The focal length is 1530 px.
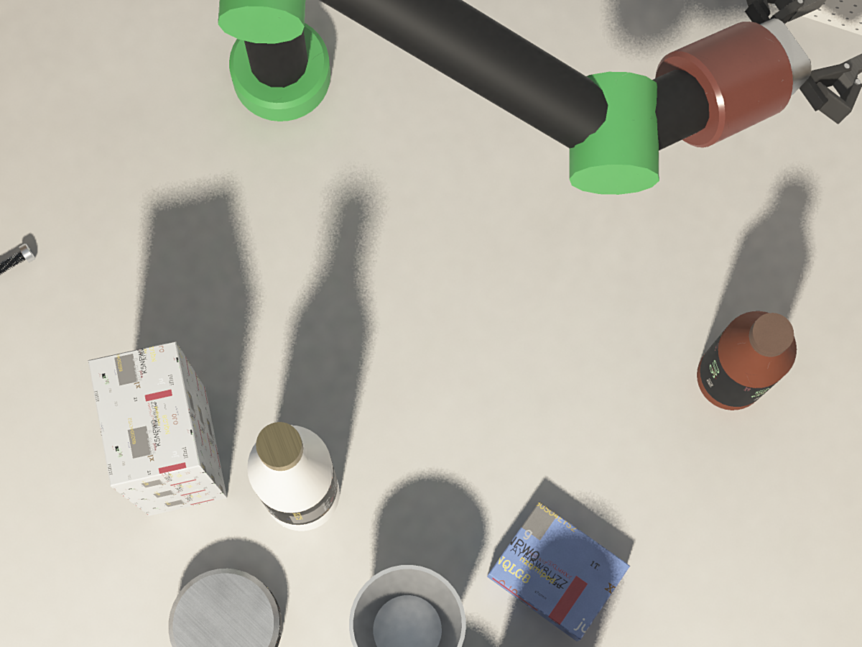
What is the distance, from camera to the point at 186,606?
1167mm

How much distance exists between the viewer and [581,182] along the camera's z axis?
109.4cm

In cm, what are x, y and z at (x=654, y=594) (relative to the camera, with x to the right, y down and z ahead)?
(17.7, 21.5, 120.9)

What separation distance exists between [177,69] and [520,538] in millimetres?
497

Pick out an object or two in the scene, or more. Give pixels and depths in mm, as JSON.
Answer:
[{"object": "box", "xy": [558, 571], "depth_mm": 1186}]

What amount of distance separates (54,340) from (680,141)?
0.55 m

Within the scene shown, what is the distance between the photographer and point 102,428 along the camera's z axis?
106.8cm

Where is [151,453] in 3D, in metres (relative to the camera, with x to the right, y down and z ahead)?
(-0.195, 0.090, 1.064)

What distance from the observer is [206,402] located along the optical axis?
122.6cm

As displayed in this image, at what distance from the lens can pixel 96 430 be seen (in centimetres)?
123.5

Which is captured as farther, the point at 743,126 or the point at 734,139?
the point at 734,139

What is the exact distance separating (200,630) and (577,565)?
0.962 feet

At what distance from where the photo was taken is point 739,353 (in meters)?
1.14

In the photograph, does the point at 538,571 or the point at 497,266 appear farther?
the point at 497,266

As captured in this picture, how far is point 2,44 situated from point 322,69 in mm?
283

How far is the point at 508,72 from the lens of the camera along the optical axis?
41.02 inches

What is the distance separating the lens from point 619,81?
1072 mm
